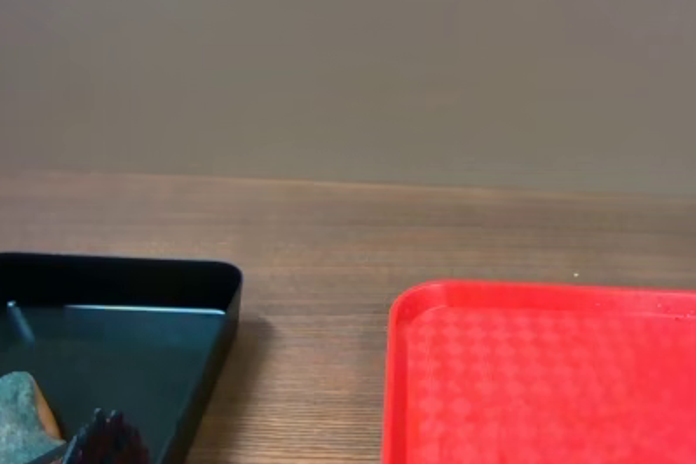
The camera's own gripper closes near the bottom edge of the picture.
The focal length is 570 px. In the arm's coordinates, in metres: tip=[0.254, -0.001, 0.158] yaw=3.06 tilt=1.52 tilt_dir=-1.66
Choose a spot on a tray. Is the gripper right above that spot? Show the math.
Tray: pixel (129, 311)
Spot straight below the gripper: below the image
Error right in the image: about -0.191 m
Error up in the image: about 0.250 m
Image right, in the arm's axes = (cos(yaw), sin(yaw)) = (cos(3.06), sin(3.06)) = (-0.997, 0.082)
Image up, in the arm's axes = (-sin(yaw), cos(yaw)) = (-0.082, -0.997)
Move = error right * image right + error up * image up = -0.191 * (-0.997, 0.082) + 0.250 * (-0.082, -0.997) = (0.170, -0.265) m
New position = tip + move = (0.254, -0.001) + (0.170, -0.265) = (0.424, -0.266) m
Distance to move = sqrt(0.170^2 + (-0.265)^2) = 0.315 m
Lined up (within 0.02 m)? 0.315 >= 0.02, so no
